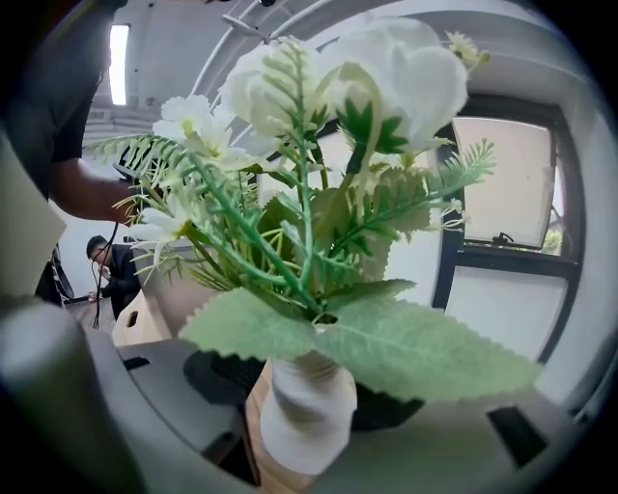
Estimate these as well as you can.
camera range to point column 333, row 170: 91 cm.
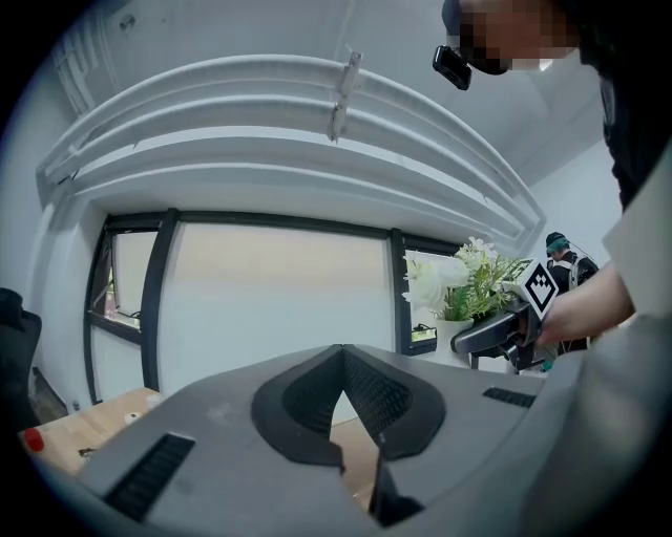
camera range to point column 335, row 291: 100 cm.
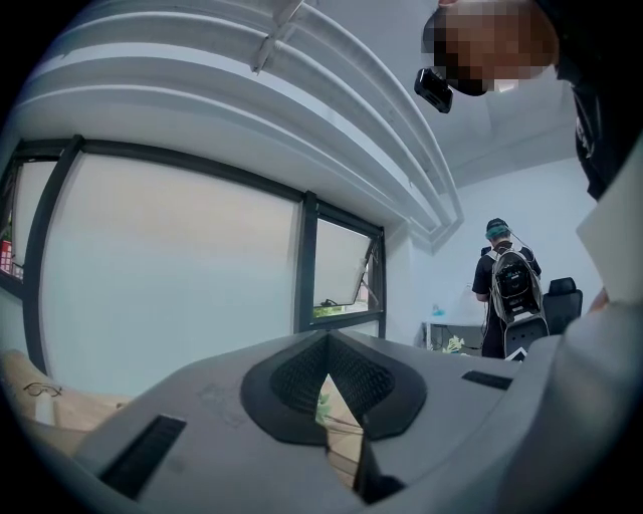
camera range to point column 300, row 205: 102 cm.
